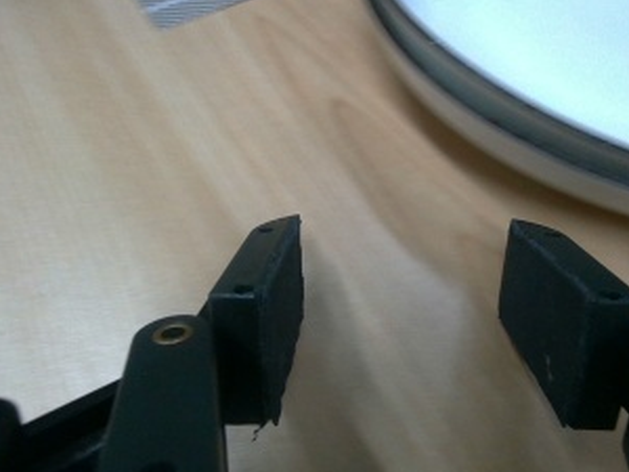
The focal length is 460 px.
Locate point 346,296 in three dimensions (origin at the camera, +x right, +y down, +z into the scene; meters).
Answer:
(0.008, 0.015, 0.110)

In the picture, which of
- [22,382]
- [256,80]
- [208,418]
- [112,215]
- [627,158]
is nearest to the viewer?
[208,418]

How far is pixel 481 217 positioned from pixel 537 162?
0.092 ft

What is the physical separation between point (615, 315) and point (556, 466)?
0.044m

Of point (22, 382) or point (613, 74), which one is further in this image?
point (613, 74)

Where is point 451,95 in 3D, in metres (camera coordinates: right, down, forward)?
(0.031, -0.031, 0.099)

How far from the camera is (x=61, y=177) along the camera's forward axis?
0.132m

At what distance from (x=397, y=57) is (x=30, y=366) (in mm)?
110

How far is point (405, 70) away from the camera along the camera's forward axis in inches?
4.34

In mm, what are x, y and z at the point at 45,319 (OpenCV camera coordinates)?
(-62, 19, 111)

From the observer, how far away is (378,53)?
15.4cm

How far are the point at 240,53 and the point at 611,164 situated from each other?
0.394 ft

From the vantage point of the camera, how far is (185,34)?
0.162 metres

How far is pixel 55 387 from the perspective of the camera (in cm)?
10.3

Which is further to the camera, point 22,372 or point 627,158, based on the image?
point 22,372

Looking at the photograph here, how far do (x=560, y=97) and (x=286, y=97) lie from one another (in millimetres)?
82

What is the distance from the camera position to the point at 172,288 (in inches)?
4.46

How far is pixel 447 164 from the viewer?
0.423 ft

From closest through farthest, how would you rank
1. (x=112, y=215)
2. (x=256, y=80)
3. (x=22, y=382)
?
(x=22, y=382)
(x=112, y=215)
(x=256, y=80)

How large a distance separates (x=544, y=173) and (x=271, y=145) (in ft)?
0.247

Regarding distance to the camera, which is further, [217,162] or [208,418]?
[217,162]

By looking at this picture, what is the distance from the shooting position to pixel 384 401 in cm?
9.7

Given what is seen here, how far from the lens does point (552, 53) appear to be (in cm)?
13.6
